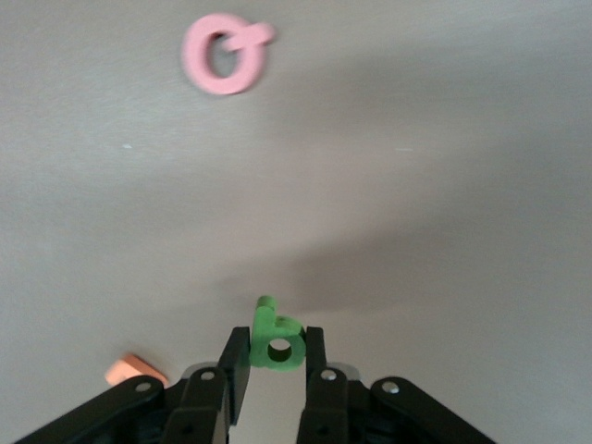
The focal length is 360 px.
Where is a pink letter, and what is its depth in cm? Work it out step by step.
Pixel: (247, 37)
Edges: (183, 44), (263, 64)
Size in pixels = √((263 - 183)² + (64 - 44)²) = 82 px
Actual size ≈ 3.5 cm
Depth = focal length × actual size / size in pixels = 360 × 3.5 / 82 = 15.4 cm
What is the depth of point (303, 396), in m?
0.223
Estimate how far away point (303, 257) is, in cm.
19.2
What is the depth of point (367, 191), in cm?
18.0
